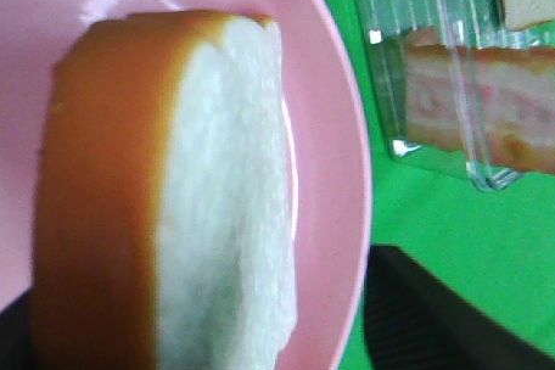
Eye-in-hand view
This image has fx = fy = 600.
<question>If this picture were rotated 90 degrees counterclockwise, which of the bacon strip at pixel <547, 122> or the bread slice at pixel <128, 275> would be further left?</question>
<answer>The bacon strip</answer>
<question>Camera's view: is rightward or leftward the way to push the bacon strip at pixel <547, 122> so it ends up touching the bread slice at pixel <128, 275>?</question>
<answer>Leftward</answer>
<question>If the gripper was sweeping leftward in the camera view to line up with the bacon strip at pixel <547, 122> and stopped now, which describes its error, stopped short or overshot?</question>
<answer>Overshot</answer>
<question>To bring the bread slice at pixel <128, 275> to the middle of the view, should the viewport pan right or left?</question>
<answer>Left</answer>
